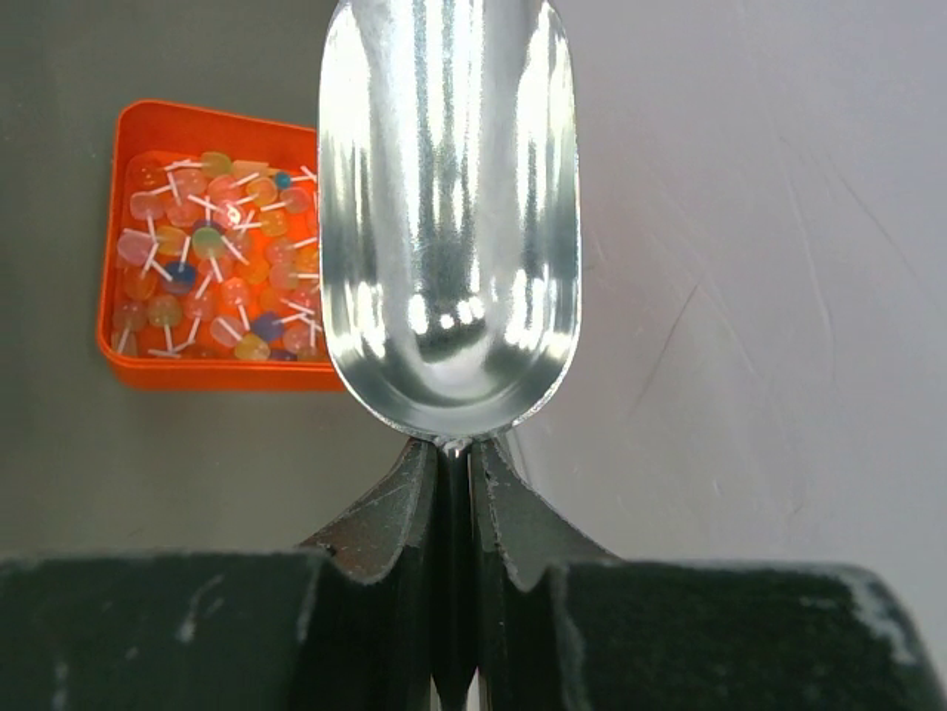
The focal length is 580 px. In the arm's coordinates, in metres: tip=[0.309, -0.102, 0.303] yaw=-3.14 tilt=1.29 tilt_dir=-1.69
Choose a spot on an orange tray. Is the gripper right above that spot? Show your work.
Orange tray: at (166, 132)
Going straight down, the gripper lands at: (458, 439)
Gap right in the picture ~ -0.129 m
Gap up in the picture ~ 0.266 m
Picture right, in the arm's axes = (cos(yaw), sin(yaw)) = (cos(-3.14), sin(-3.14)) = (-1.000, -0.002)
Picture up, in the arm's axes = (-sin(yaw), cos(yaw)) = (0.002, -1.000)
Move = gap right * picture right + gap up * picture up = -0.129 * (-1.000, -0.002) + 0.266 * (0.002, -1.000) = (0.130, -0.266) m
Target = tip + move = (0.309, -0.102) + (0.130, -0.266) = (0.439, -0.368) m
Length of the move = sqrt(0.130**2 + (-0.266)**2) = 0.296 m
Lined up (within 0.02 m)? 0.296 >= 0.02, so no
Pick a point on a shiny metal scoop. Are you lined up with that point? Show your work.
Shiny metal scoop: at (449, 156)
Going straight down, the gripper lands at: (458, 439)
Gap right in the picture ~ -0.022 m
Gap up in the picture ~ 0.048 m
Picture right, in the arm's axes = (cos(yaw), sin(yaw)) = (cos(-3.14), sin(-3.14)) = (-1.000, -0.002)
Picture up, in the arm's axes = (-sin(yaw), cos(yaw)) = (0.002, -1.000)
Move = gap right * picture right + gap up * picture up = -0.022 * (-1.000, -0.002) + 0.048 * (0.002, -1.000) = (0.022, -0.048) m
Target = tip + move = (0.309, -0.102) + (0.022, -0.048) = (0.331, -0.150) m
Length of the move = sqrt(0.022**2 + (-0.048)**2) = 0.053 m
Lined up (within 0.02 m)? 0.053 >= 0.02, so no
